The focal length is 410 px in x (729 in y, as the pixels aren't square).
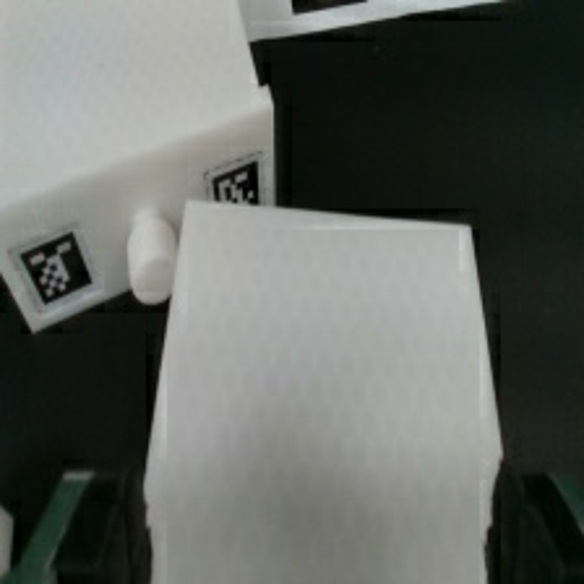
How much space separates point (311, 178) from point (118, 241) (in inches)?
3.71

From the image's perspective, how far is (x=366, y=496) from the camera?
11.7cm

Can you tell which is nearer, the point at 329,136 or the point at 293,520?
the point at 293,520

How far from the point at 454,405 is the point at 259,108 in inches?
3.94

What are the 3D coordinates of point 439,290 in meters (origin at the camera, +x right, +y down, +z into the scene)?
(0.049, 0.001, 0.140)

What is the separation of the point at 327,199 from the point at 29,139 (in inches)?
5.10

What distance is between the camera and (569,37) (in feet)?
0.846

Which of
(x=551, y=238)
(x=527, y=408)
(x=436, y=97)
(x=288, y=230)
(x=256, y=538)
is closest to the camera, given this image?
(x=256, y=538)

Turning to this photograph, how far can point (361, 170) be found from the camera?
216mm

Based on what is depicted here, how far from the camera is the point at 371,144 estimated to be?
22.3 centimetres

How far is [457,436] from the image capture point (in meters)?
0.123

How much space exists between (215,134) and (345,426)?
0.088 metres

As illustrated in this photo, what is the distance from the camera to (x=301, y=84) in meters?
0.237

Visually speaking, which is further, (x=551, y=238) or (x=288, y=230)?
(x=551, y=238)

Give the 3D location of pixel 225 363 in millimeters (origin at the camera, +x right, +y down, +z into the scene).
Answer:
(-22, 13, 129)

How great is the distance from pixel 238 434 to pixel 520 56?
22.5 cm

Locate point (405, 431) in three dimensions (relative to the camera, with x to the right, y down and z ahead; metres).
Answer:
(0.033, 0.024, 0.123)

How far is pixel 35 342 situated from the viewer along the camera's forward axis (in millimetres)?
180

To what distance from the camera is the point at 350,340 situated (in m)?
0.133

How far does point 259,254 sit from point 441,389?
0.212 feet

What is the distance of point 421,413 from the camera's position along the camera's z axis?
4.93 inches

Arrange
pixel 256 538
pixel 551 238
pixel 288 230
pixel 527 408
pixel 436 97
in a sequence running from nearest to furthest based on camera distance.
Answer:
pixel 256 538 < pixel 288 230 < pixel 527 408 < pixel 551 238 < pixel 436 97

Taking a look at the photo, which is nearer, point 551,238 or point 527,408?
point 527,408
